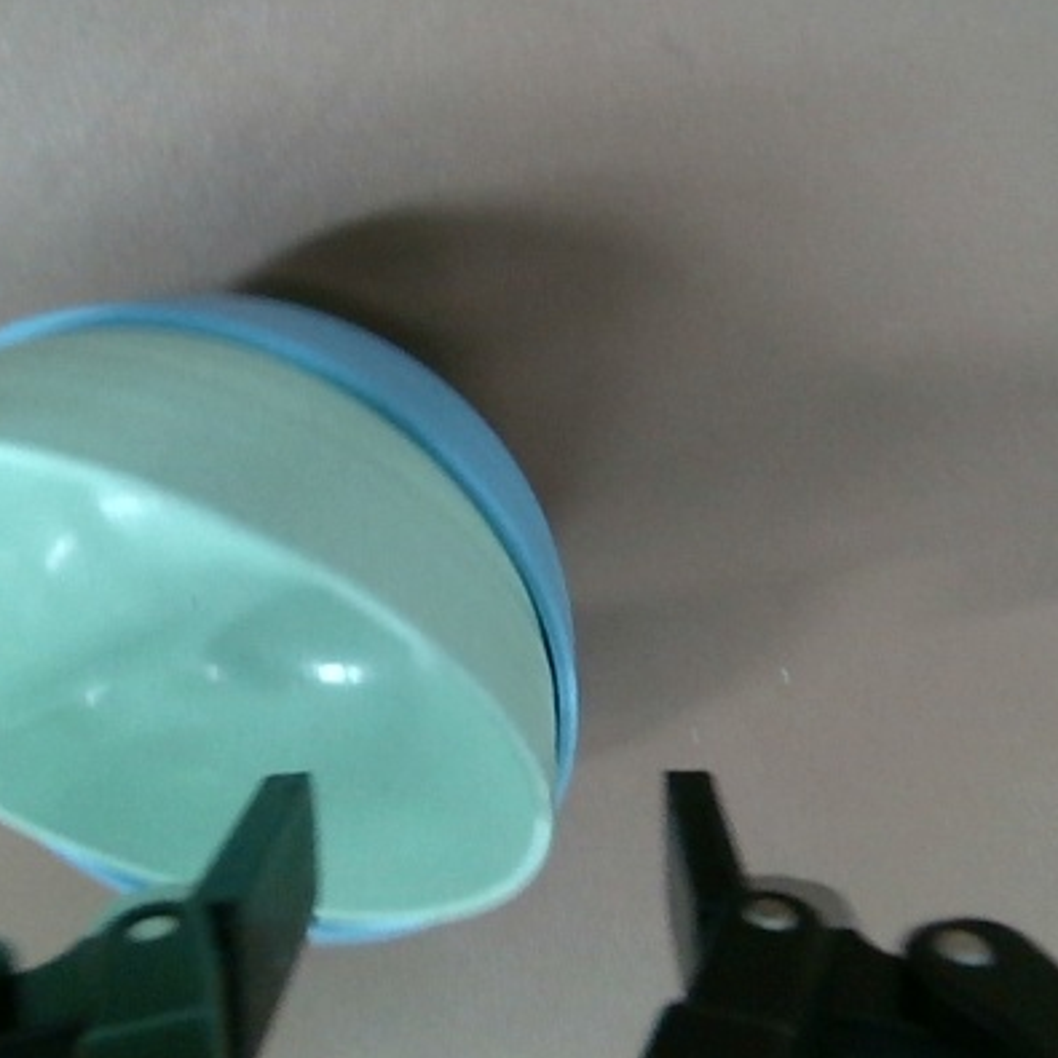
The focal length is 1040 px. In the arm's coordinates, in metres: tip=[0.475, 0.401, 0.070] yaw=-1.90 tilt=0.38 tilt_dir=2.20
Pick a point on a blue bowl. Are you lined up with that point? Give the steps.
Blue bowl: pixel (470, 440)
Going straight down, the gripper lands at: (570, 595)
Error right in the image ≈ -0.009 m
Error up in the image ≈ 0.052 m
Image right, in the arm's axes = (cos(yaw), sin(yaw)) = (cos(-1.90), sin(-1.90)) = (-0.323, -0.946)
Image up, in the arm's axes = (-sin(yaw), cos(yaw)) = (0.946, -0.323)
Move = error right × image right + error up × image up = -0.009 × (-0.323, -0.946) + 0.052 × (0.946, -0.323) = (0.052, -0.008) m
Target = tip + move = (0.475, 0.401) + (0.052, -0.008) = (0.527, 0.393) m
Length of the move = √(0.052² + (-0.008)²) = 0.053 m
Lined up (within 0.02 m)? 0.053 ≥ 0.02, so no
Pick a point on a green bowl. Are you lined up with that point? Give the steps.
Green bowl: pixel (97, 654)
Going straight down, the gripper lands at: (570, 595)
Error right in the image ≈ -0.097 m
Error up in the image ≈ -0.009 m
Image right, in the arm's axes = (cos(yaw), sin(yaw)) = (cos(-1.90), sin(-1.90)) = (-0.323, -0.946)
Image up, in the arm's axes = (-sin(yaw), cos(yaw)) = (0.946, -0.323)
Move = error right × image right + error up × image up = -0.097 × (-0.323, -0.946) + (-0.009) × (0.946, -0.323) = (0.023, 0.095) m
Target = tip + move = (0.475, 0.401) + (0.023, 0.095) = (0.498, 0.496) m
Length of the move = √(0.023² + 0.095²) = 0.098 m
Lined up (within 0.02 m)? 0.098 ≥ 0.02, so no
